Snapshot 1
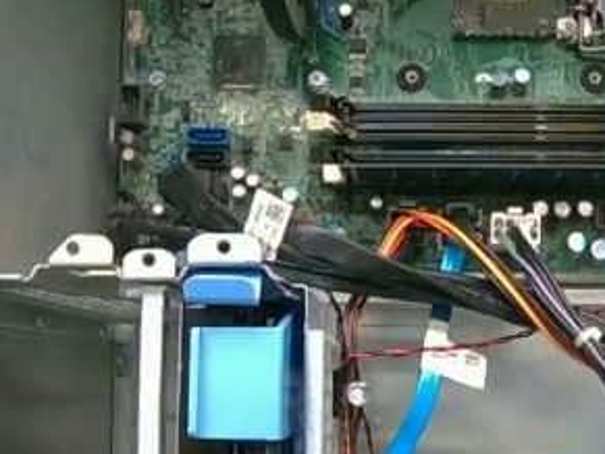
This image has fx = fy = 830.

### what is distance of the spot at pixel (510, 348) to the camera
Around 33.8 centimetres

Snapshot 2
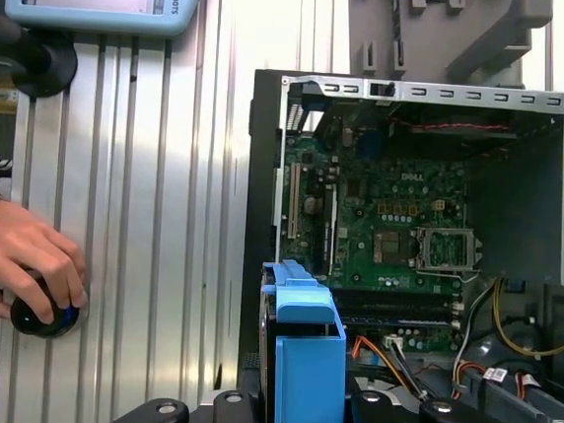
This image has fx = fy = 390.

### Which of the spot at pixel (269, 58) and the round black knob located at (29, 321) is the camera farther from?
The spot at pixel (269, 58)

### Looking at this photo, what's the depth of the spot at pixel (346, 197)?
Around 45.9 centimetres

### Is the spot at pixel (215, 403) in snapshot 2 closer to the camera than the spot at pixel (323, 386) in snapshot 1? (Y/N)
Y

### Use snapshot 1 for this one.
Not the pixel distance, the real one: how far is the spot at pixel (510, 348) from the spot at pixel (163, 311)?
Around 18.5 centimetres

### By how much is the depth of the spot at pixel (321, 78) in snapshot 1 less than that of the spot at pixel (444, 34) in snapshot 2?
14.4 centimetres

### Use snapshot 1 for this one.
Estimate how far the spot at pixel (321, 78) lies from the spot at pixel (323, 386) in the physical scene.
Around 17.6 centimetres

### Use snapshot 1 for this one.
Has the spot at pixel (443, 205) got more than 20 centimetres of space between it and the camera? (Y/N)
Y

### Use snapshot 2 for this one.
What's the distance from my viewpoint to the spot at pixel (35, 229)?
Around 41.4 centimetres

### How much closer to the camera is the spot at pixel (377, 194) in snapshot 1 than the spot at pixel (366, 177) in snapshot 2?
13.1 centimetres

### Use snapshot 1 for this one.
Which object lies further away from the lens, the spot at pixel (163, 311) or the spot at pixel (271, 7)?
The spot at pixel (271, 7)

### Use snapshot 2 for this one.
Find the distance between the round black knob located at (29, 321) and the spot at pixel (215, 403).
Around 38.2 centimetres

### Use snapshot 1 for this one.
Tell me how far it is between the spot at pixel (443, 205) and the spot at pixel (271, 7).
Around 9.7 centimetres

